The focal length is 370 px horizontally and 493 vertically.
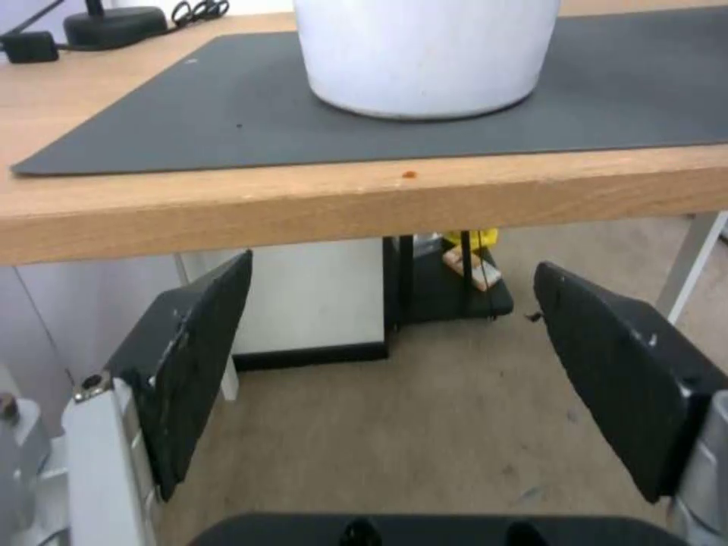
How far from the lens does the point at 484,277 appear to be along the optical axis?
47.57 inches

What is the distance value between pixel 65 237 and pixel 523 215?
25.2 centimetres

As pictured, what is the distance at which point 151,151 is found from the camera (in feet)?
0.79

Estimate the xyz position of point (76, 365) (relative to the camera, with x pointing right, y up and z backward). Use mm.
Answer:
(-820, -192, -1054)

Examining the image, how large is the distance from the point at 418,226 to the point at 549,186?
7.1 centimetres

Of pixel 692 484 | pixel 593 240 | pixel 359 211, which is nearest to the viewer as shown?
pixel 692 484

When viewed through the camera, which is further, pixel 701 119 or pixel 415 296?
pixel 415 296

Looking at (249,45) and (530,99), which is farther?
(249,45)

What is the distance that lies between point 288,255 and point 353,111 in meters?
0.78

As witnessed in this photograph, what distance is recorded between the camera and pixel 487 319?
123.5 centimetres

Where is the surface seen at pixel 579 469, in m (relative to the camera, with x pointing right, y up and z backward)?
(0.517, -0.346, -0.878)

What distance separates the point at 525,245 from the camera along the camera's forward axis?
4.978ft

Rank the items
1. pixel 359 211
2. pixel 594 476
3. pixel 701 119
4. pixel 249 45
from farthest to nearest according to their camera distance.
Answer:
1. pixel 594 476
2. pixel 249 45
3. pixel 701 119
4. pixel 359 211

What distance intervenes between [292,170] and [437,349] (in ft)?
3.30

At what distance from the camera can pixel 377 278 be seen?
1.05 meters

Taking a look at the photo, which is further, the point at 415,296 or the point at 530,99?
the point at 415,296

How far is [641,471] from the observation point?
0.09 metres

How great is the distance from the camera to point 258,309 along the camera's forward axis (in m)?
1.08

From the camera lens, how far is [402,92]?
0.24 meters

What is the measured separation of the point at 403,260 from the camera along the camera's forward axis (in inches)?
47.40

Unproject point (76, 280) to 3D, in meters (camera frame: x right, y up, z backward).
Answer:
(-0.740, -0.007, -0.952)

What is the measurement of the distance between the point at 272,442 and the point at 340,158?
88.5 centimetres

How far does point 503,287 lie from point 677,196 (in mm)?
1075
